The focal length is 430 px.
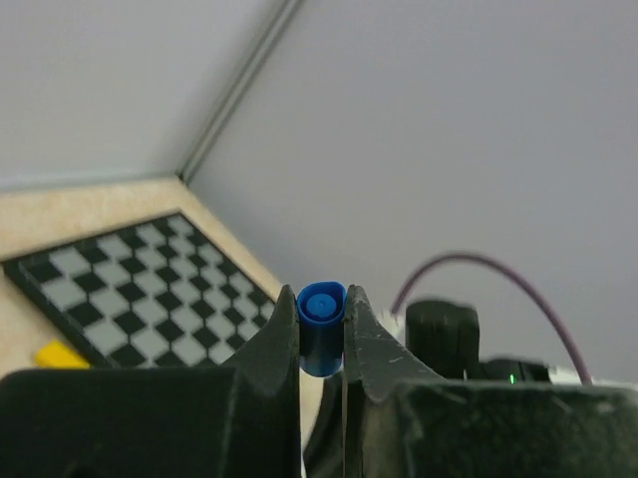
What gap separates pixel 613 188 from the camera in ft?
2.110

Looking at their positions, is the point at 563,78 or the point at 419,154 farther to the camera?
the point at 419,154

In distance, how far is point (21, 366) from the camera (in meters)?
0.431

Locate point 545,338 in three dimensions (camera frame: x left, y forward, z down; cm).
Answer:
(-38.7, 72.3, 16.9)

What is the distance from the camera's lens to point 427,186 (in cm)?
75.1

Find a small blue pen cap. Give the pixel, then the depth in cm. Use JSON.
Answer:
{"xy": [321, 324], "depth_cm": 12.1}

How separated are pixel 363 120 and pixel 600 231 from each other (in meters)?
0.428

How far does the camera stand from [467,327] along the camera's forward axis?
0.396 m

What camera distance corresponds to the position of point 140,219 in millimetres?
710

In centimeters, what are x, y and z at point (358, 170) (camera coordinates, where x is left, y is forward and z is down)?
(-7.3, 79.4, -12.6)

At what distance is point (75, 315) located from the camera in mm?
487

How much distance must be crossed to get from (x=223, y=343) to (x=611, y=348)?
615mm

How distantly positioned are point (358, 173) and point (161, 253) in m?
0.369

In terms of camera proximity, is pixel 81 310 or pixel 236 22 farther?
pixel 236 22

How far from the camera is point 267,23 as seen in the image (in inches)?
30.89

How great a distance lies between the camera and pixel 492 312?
749 mm

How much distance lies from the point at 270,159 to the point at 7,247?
1.540 feet

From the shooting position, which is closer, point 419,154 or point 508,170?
point 508,170
